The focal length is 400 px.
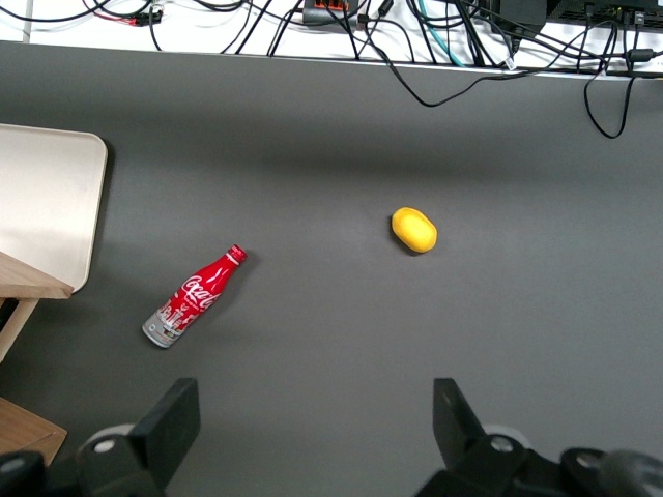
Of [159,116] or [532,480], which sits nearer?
[532,480]

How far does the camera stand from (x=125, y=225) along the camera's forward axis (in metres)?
0.66

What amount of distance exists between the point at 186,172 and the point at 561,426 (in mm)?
755

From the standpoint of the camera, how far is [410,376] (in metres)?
0.65

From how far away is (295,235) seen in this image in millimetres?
668

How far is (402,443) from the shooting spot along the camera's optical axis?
64.2cm

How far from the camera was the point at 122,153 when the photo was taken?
0.67 m

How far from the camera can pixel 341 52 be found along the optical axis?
70.4 centimetres

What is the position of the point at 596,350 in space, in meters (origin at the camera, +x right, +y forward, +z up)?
(0.438, 0.667, -0.171)

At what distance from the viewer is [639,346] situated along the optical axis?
671 mm

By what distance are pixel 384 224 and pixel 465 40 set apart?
14.42 inches

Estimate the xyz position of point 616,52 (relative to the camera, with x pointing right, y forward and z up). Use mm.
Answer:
(508, 716, 357)

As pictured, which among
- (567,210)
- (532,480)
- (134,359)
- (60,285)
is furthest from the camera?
(567,210)

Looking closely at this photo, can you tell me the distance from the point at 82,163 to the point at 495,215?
0.71 meters

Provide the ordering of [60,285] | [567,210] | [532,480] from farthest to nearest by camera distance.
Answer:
[567,210]
[60,285]
[532,480]

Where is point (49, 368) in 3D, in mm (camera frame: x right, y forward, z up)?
(-464, 638, -193)

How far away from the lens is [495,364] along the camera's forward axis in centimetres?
65.9

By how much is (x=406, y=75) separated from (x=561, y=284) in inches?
17.76

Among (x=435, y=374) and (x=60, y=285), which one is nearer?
(x=60, y=285)

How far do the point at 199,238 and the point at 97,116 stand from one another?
0.28m

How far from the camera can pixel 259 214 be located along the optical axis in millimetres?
670

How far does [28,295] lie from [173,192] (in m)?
0.28
